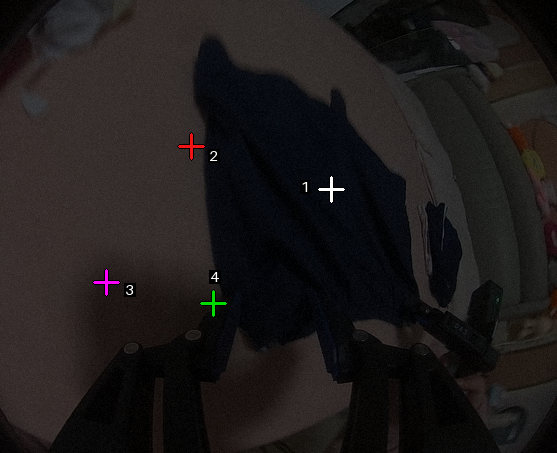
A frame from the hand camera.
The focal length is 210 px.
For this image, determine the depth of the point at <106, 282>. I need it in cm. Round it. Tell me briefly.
Somewhere near 8 cm.
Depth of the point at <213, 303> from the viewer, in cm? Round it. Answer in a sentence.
It's about 11 cm away.
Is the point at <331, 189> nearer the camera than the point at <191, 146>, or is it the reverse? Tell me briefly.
Should be the point at <191, 146>.
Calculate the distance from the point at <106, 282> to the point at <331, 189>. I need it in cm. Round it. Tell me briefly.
Approximately 16 cm.
